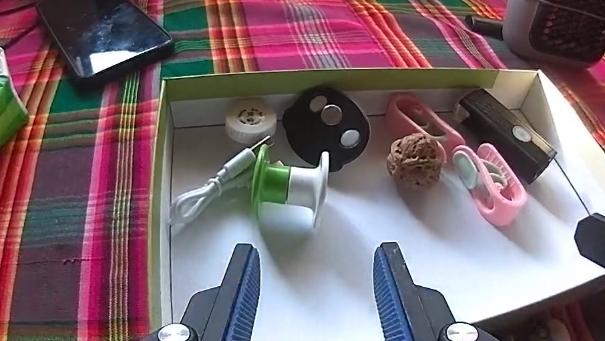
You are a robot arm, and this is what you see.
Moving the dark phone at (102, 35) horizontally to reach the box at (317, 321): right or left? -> right
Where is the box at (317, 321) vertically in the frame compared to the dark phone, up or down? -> down
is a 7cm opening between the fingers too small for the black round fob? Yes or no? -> no
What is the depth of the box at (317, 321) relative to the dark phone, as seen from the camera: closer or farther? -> closer
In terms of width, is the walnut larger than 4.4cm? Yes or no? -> no
